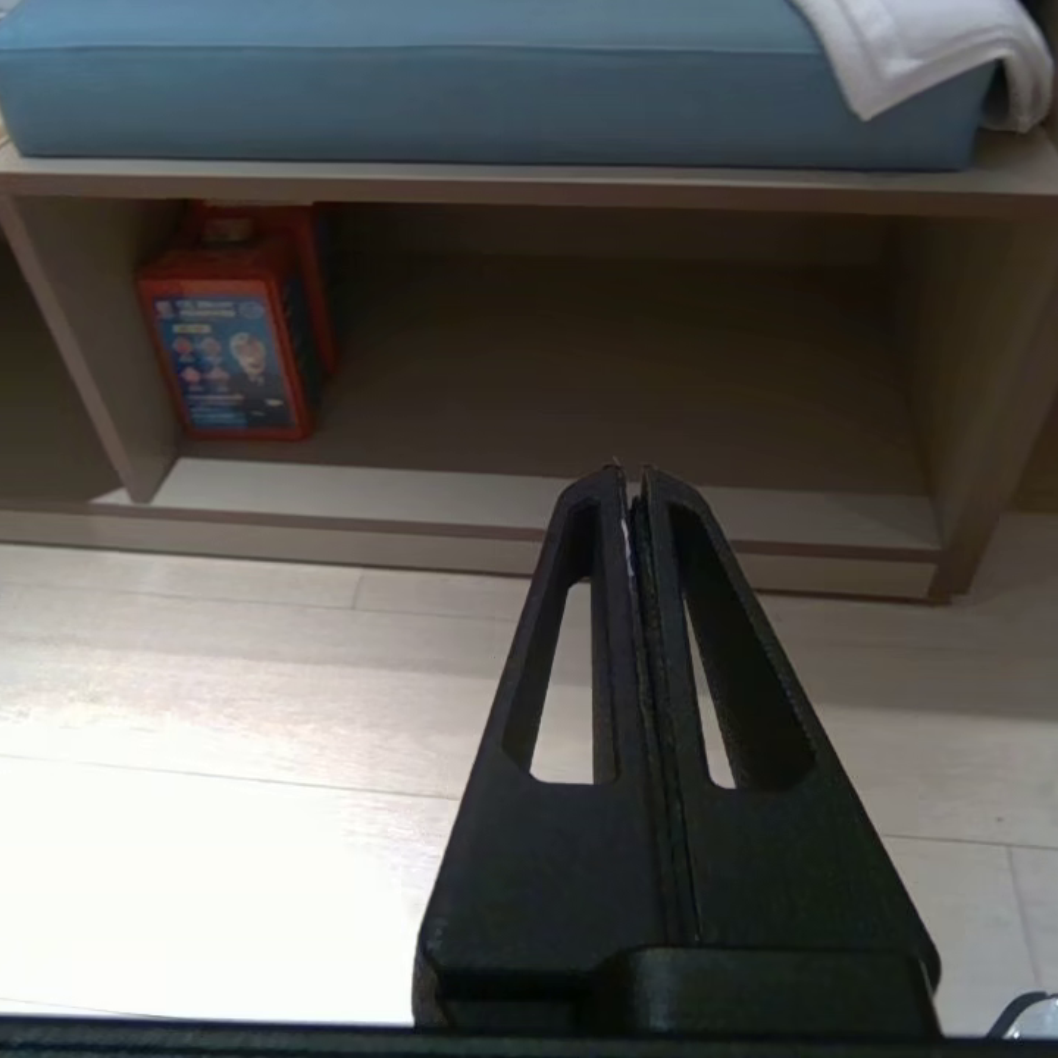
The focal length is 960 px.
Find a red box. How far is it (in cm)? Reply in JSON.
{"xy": [225, 296], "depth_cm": 89.6}
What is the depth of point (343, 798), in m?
0.811
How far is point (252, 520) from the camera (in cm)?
95.5
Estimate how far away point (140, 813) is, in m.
0.805
